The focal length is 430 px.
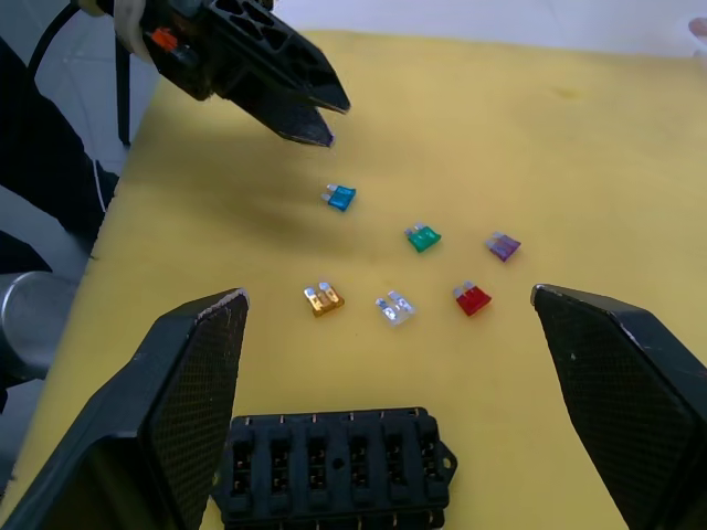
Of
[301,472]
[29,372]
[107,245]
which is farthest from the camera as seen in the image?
[29,372]

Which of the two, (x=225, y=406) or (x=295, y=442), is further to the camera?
(x=295, y=442)

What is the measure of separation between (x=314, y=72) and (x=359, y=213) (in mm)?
102

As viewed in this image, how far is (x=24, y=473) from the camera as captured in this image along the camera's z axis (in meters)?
0.185

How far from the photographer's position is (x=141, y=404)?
5.9cm

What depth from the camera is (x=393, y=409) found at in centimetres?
20.8

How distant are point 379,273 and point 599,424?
0.192 meters

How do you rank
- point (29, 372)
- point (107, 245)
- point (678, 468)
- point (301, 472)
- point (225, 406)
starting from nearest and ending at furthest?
point (678, 468)
point (225, 406)
point (301, 472)
point (107, 245)
point (29, 372)

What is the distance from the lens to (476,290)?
0.256 meters

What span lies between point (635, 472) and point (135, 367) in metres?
0.080

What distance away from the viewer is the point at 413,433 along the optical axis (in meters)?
0.186

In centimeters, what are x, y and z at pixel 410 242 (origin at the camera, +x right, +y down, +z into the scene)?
(3.7, -1.2, 28.3)

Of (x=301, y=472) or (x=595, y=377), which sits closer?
(x=595, y=377)

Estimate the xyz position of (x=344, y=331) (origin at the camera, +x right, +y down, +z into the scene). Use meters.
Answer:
(-0.005, 0.039, 0.242)

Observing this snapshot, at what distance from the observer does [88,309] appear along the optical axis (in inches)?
9.00

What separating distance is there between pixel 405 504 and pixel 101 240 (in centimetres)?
21.8

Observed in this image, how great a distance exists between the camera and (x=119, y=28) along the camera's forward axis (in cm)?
21.8

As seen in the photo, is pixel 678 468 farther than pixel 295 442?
No

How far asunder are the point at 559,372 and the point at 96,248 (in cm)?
25.1

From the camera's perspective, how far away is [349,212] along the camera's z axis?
0.288 m

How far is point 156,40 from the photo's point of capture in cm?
21.2

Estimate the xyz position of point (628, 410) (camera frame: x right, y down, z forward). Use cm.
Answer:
(4.5, 2.4, 6.9)

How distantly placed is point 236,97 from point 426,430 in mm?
196
